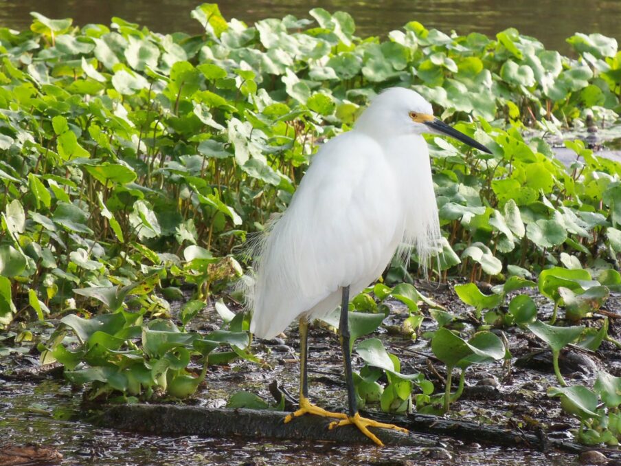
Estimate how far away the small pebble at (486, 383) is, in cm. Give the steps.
Opposite edges: (477, 382), (499, 384)
Physical size ≈ 2.9 cm
Size in pixels = √((499 − 477)² + (384 − 382)²) = 22 px
Focal length ≈ 4520 px
Depth = focal length × physical size ÷ size in pixels = 4520 × 2.9 ÷ 22 = 595.8 cm
